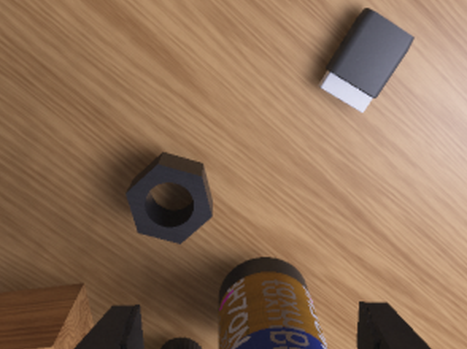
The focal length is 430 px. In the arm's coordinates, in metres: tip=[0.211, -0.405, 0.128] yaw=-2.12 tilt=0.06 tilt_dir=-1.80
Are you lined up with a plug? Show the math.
Plug: at (366, 59)
Going straight down, the gripper lands at: (236, 195)
Error right in the picture ≈ 0.065 m
Error up in the picture ≈ 0.075 m
Picture right, in the arm's axes = (cos(yaw), sin(yaw)) = (cos(-2.12), sin(-2.12)) = (-0.522, -0.853)
Picture up, in the arm's axes = (-sin(yaw), cos(yaw)) = (0.853, -0.522)
Move = error right × picture right + error up × picture up = 0.065 × (-0.522, -0.853) + 0.075 × (0.853, -0.522) = (0.030, -0.095) m
Target = tip + move = (0.211, -0.405) + (0.030, -0.095) = (0.241, -0.500) m
Length of the move = √(0.030² + (-0.095)²) = 0.100 m
Lined up (within 0.02 m)? 0.100 ≥ 0.02, so no
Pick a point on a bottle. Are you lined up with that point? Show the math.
Bottle: at (274, 338)
Going straight down, the gripper lands at: (236, 195)
Error right in the picture ≈ 0.013 m
Error up in the picture ≈ -0.039 m
Picture right, in the arm's axes = (cos(yaw), sin(yaw)) = (cos(-2.12), sin(-2.12)) = (-0.522, -0.853)
Picture up, in the arm's axes = (-sin(yaw), cos(yaw)) = (0.853, -0.522)
Move = error right × picture right + error up × picture up = 0.013 × (-0.522, -0.853) + (-0.039) × (0.853, -0.522) = (-0.040, 0.009) m
Target = tip + move = (0.211, -0.405) + (-0.040, 0.009) = (0.171, -0.396) m
Length of the move = √((-0.040)² + 0.009²) = 0.041 m
Lined up (within 0.02 m)? 0.041 ≥ 0.02, so no
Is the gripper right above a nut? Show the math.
Nut: at (161, 216)
Going straight down, the gripper lands at: (236, 195)
Error right in the picture ≈ -0.040 m
Error up in the picture ≈ -0.006 m
Picture right, in the arm's axes = (cos(yaw), sin(yaw)) = (cos(-2.12), sin(-2.12)) = (-0.522, -0.853)
Picture up, in the arm's axes = (-sin(yaw), cos(yaw)) = (0.853, -0.522)
Move = error right × picture right + error up × picture up = -0.040 × (-0.522, -0.853) + (-0.006) × (0.853, -0.522) = (0.016, 0.037) m
Target = tip + move = (0.211, -0.405) + (0.016, 0.037) = (0.227, -0.368) m
Length of the move = √(0.016² + 0.037²) = 0.040 m
Lined up (within 0.02 m)? 0.040 ≥ 0.02, so no
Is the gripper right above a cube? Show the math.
Cube: at (16, 340)
Going straight down, the gripper lands at: (236, 195)
Error right in the picture ≈ -0.107 m
Error up in the picture ≈ -0.051 m
Picture right, in the arm's axes = (cos(yaw), sin(yaw)) = (cos(-2.12), sin(-2.12)) = (-0.522, -0.853)
Picture up, in the arm's axes = (-sin(yaw), cos(yaw)) = (0.853, -0.522)
Move = error right × picture right + error up × picture up = -0.107 × (-0.522, -0.853) + (-0.051) × (0.853, -0.522) = (0.012, 0.118) m
Target = tip + move = (0.211, -0.405) + (0.012, 0.118) = (0.223, -0.287) m
Length of the move = √(0.012² + 0.118²) = 0.119 m
Lined up (within 0.02 m)? 0.119 ≥ 0.02, so no
